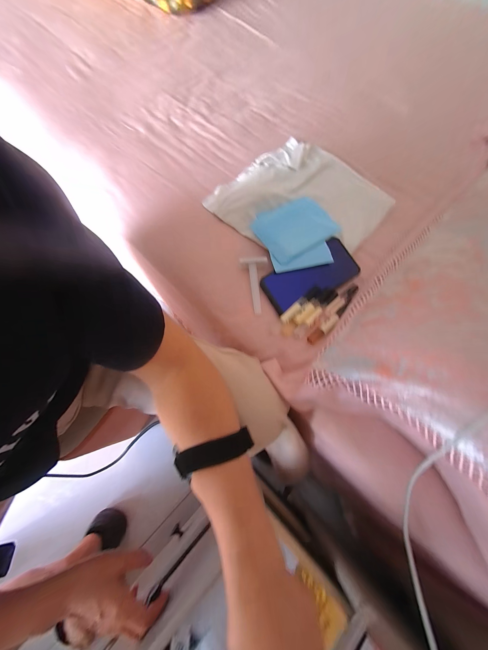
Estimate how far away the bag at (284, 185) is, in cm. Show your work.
Opposite edges: (247, 166), (359, 246)
Physical size across the view ≈ 25.6 cm
Size in the image = √((359 − 247)² + (246 − 166)²) = 138 px
Focal length ≈ 210 px
Depth = focal length × physical size ÷ size in the image = 210 × 25.6 ÷ 138 = 39.0 cm
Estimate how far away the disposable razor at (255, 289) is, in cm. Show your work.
Opposite edges: (256, 257), (256, 314)
Physical size across the view ≈ 9.4 cm
Size in the image = 314 − 257 = 57 px
Depth = focal length × physical size ÷ size in the image = 210 × 9.4 ÷ 57 = 34.6 cm
